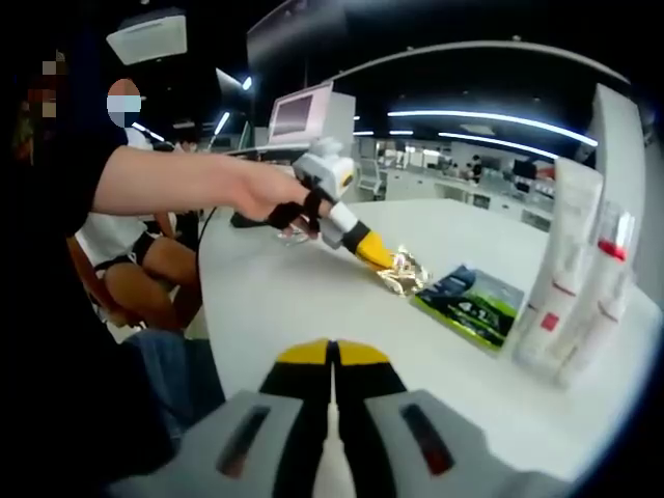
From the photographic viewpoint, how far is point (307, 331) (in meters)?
0.184

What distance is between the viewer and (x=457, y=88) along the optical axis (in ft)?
8.645

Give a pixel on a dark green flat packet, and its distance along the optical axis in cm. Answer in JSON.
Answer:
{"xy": [469, 299], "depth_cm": 21.9}

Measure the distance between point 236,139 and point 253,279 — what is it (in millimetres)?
5132

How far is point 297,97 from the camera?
70.6 centimetres

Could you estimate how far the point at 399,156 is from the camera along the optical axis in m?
4.723

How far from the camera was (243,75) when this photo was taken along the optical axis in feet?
8.300

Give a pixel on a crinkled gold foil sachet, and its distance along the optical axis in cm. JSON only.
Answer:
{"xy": [406, 273], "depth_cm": 25.2}

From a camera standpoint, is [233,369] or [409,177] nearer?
[233,369]

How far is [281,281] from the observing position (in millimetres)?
257

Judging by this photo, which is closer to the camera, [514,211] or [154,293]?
[154,293]

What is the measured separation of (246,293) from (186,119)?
18.583 ft

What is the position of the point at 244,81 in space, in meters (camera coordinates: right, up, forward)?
(-1.442, 2.744, 2.637)

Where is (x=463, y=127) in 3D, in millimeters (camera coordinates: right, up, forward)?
(2974, 2693, 3707)

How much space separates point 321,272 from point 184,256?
0.697 metres

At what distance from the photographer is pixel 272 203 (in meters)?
0.270

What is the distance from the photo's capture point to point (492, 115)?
9.413ft

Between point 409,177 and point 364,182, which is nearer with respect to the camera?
point 409,177

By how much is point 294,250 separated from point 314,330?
0.173 meters
